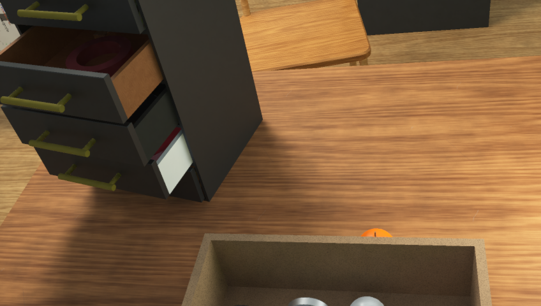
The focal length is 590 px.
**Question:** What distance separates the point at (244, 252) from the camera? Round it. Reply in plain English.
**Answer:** In this image, the depth of the point at (244, 252) is roughly 35 in.

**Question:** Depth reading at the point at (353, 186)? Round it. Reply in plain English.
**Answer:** Along the camera's viewing axis, the point at (353, 186) is 42 in out.

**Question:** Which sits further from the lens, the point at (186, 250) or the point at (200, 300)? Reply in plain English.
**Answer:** Between the point at (200, 300) and the point at (186, 250), the object deeper in the scene is the point at (186, 250).

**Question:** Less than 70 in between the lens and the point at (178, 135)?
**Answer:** Yes

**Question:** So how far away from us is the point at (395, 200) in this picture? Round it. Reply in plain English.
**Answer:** The estimated depth of the point at (395, 200) from the camera is 41 in.

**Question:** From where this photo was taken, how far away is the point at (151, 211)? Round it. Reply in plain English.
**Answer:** The camera is separated from the point at (151, 211) by 44 in.

